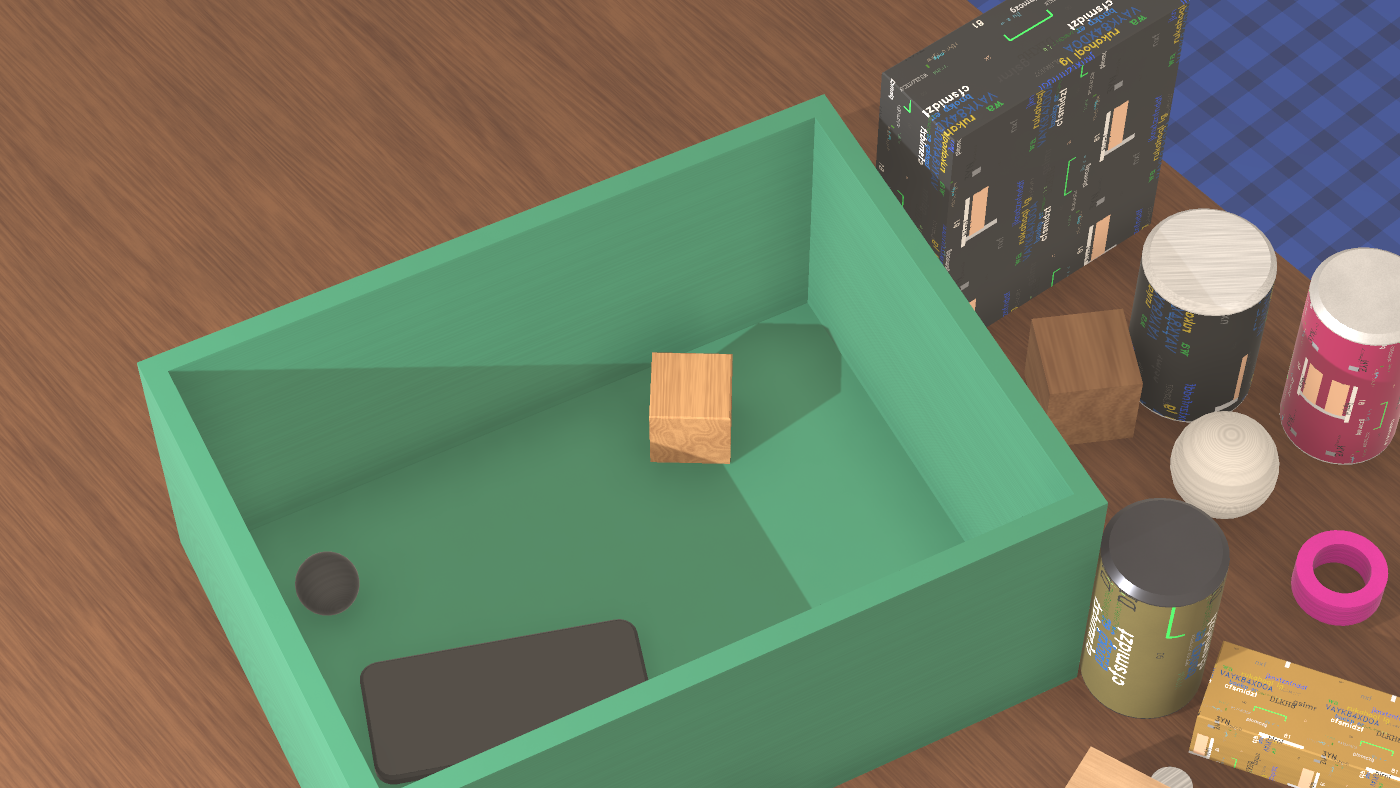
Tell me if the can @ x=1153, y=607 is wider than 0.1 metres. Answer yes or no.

no

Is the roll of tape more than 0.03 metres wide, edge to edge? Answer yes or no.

yes

